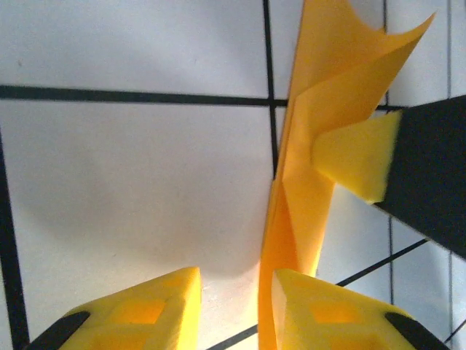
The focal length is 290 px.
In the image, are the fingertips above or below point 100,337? The fingertips appear above point 100,337 in the image.
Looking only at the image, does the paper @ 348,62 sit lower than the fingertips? No.
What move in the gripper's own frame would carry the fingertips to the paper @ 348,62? The move is 6.2 cm right, 5.9 cm up and 10.0 cm forward.
